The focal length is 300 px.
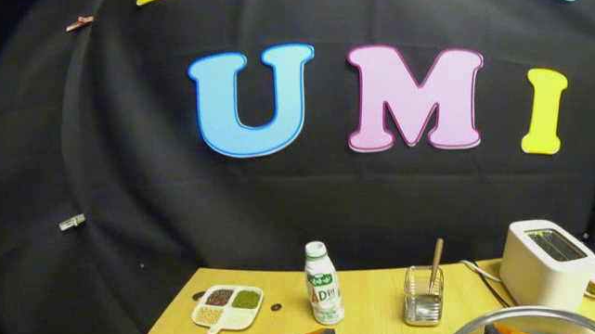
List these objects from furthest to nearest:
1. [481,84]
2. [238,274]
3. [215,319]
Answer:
[238,274]
[481,84]
[215,319]

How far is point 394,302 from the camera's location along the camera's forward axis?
1.825 feet

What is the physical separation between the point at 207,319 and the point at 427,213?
65.7 centimetres

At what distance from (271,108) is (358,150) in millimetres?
260

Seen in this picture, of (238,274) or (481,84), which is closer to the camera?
(481,84)

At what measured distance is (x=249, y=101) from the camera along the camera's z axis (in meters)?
0.759

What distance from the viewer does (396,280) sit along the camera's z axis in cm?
64.2

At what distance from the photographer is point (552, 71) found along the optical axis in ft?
1.964

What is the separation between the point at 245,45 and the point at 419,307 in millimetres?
808

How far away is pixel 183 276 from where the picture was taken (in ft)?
2.861

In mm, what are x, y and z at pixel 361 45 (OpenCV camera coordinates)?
(138, -355, 697)

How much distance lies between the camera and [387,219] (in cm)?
78.3

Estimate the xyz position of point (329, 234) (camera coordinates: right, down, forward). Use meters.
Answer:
(0.087, 0.214, 0.816)

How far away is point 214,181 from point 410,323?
2.040 feet

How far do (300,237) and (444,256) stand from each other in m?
0.438

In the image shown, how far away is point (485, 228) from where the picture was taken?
2.404ft

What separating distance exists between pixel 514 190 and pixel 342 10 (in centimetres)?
76.8

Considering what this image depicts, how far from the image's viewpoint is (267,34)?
72.0 cm

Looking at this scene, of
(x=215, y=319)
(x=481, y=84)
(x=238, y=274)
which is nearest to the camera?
(x=215, y=319)

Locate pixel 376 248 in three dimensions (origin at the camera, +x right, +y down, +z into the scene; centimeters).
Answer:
(22.0, 26.7, 80.5)

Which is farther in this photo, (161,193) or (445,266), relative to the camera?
(161,193)

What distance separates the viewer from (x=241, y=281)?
0.744 meters
